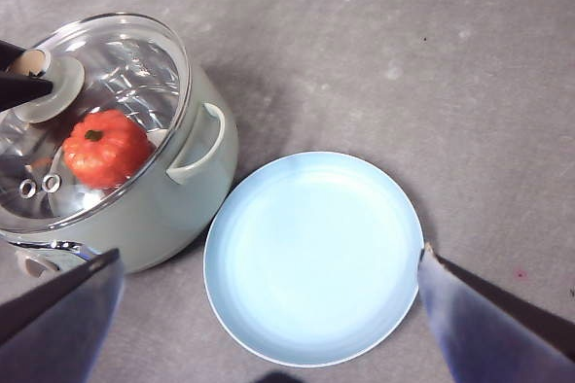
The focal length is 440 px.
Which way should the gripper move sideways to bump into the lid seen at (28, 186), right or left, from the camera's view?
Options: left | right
left
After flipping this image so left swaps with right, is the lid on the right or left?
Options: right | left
right
